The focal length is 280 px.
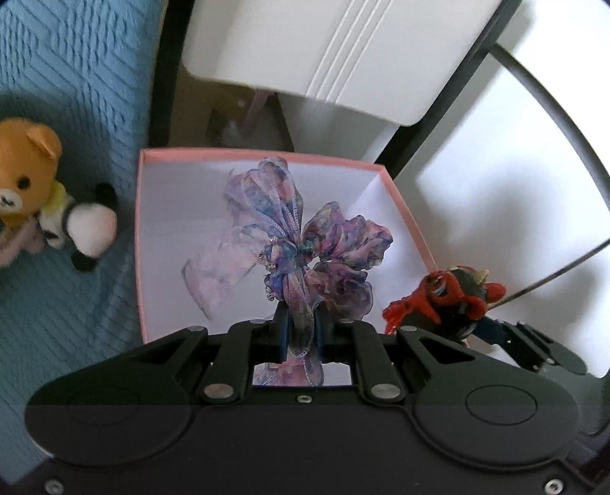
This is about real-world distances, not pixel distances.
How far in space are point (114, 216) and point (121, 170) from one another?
5.3 centimetres

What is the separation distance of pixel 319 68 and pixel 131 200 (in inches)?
10.03

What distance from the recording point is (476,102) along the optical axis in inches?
14.66

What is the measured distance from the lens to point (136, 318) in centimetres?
26.5

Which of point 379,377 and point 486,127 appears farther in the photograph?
point 486,127

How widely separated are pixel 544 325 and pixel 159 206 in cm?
51.8

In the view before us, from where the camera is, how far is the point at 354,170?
0.397m

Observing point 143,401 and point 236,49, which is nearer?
point 143,401

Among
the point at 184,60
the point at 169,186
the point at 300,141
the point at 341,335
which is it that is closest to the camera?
the point at 341,335

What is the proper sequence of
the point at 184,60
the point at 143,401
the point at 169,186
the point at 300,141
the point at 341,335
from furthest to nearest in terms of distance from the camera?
the point at 300,141, the point at 169,186, the point at 184,60, the point at 341,335, the point at 143,401

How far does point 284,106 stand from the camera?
0.926 metres

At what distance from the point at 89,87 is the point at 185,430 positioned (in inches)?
10.76

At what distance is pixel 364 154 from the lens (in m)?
0.581

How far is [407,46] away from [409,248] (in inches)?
10.57

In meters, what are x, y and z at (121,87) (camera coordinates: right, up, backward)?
(-0.159, 0.139, -0.178)

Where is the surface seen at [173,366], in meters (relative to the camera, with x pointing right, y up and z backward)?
(-0.036, -0.032, -0.068)

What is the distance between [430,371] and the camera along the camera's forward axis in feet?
0.219

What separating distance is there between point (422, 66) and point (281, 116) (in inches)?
28.95

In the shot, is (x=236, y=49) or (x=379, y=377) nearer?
(x=379, y=377)

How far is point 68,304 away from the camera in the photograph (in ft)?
0.769

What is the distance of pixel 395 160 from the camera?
0.425 metres

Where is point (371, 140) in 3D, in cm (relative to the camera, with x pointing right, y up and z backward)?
(13.4, 22.3, -55.4)

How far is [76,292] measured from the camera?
0.245m
